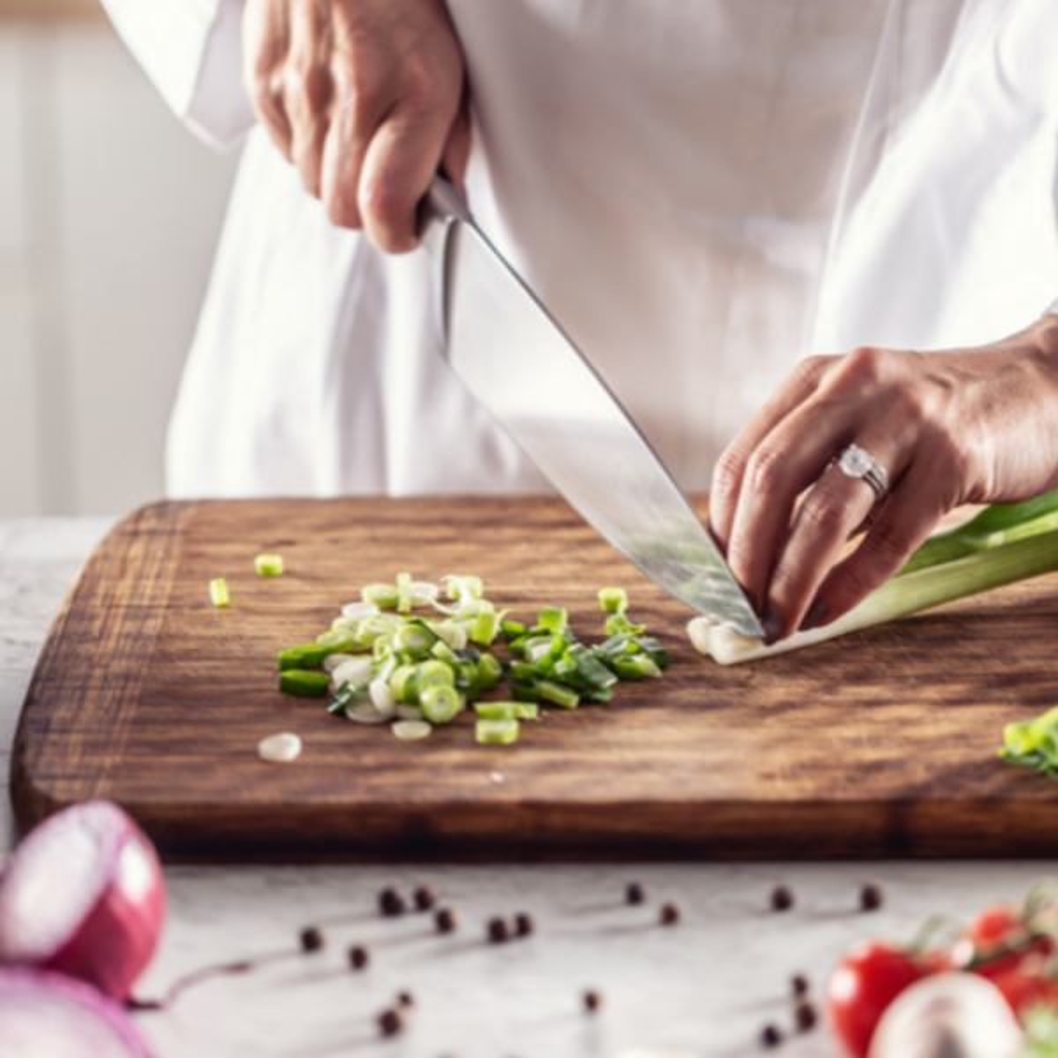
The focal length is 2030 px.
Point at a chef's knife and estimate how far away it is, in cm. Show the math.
Position in the image: (568, 413)
Edge pixels: (424, 205), (752, 635)
Apparent size = sqrt((752 - 424)^2 + (635 - 205)^2) = 541 px
True size ≈ 19.0 cm
Distance = focal length * true size / apparent size = 2030 * 19.0 / 541 = 71.3 cm
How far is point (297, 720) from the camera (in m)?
0.625
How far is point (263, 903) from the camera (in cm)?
55.9
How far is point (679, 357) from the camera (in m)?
0.841
